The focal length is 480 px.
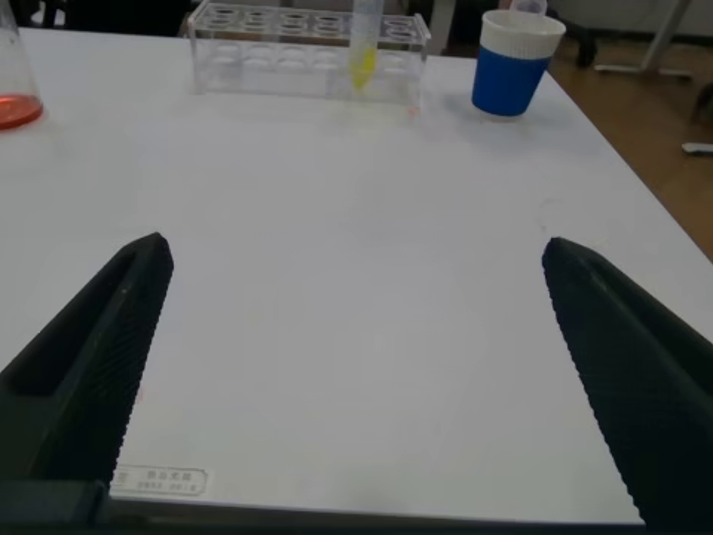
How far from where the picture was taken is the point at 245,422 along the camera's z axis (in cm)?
23.6

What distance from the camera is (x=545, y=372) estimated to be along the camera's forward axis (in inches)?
11.08

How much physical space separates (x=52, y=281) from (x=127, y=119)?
22.0 cm

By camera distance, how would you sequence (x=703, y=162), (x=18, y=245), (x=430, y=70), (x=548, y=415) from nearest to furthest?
(x=548, y=415)
(x=18, y=245)
(x=430, y=70)
(x=703, y=162)

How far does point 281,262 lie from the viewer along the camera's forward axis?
1.063 feet

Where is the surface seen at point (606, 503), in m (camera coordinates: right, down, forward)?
(0.116, 0.109, 0.230)

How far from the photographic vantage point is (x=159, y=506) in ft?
0.671

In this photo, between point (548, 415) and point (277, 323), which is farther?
point (277, 323)

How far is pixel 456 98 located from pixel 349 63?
0.415 feet

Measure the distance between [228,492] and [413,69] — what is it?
0.447 meters

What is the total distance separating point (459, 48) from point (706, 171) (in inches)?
60.07

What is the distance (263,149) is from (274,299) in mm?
185

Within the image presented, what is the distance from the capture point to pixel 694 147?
2117 mm

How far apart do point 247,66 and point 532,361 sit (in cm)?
40.9

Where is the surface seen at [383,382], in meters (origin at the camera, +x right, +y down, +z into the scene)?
(0.015, 0.063, 0.264)

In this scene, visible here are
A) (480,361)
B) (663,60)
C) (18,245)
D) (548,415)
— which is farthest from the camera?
(663,60)

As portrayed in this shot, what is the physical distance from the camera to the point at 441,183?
41.6 centimetres

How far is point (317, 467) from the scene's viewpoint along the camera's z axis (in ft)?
0.735

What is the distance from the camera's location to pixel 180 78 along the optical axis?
52.9cm

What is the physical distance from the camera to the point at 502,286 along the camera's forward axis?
1.086 ft

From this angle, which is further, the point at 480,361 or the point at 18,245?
the point at 18,245

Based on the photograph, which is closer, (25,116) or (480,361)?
(480,361)

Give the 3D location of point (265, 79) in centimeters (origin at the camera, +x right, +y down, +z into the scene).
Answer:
(-9.9, -20.2, 51.4)
